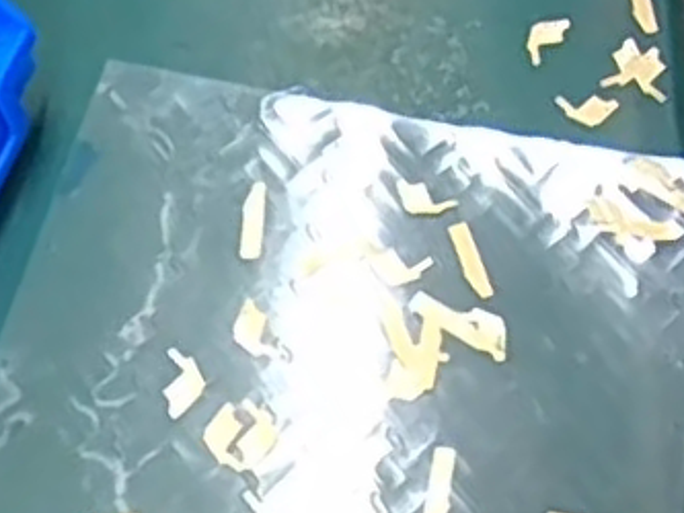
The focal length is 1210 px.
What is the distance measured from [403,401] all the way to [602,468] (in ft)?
0.18

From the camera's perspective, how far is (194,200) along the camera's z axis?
0.34 m

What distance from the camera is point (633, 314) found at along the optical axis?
31.6 cm

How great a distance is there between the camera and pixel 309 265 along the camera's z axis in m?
0.33

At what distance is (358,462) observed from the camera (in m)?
0.31

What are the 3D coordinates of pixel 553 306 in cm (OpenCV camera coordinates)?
(5.7, 1.3, 32.1)

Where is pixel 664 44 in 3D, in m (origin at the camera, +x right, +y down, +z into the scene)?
(0.095, -0.063, 0.347)

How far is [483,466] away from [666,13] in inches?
5.70

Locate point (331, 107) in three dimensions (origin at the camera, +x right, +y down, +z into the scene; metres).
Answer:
(-0.003, -0.043, 0.349)

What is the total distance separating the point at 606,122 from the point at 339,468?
0.404 ft

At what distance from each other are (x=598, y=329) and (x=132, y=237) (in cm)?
12.9

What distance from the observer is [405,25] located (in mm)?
360

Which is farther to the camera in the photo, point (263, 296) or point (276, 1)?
point (276, 1)

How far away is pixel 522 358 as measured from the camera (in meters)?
0.32

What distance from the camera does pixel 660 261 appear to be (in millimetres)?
318

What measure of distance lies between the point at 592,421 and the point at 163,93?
0.503ft

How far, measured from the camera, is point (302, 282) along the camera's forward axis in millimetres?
330

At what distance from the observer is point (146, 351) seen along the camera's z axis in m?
0.33

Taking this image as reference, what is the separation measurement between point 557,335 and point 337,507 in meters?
0.07
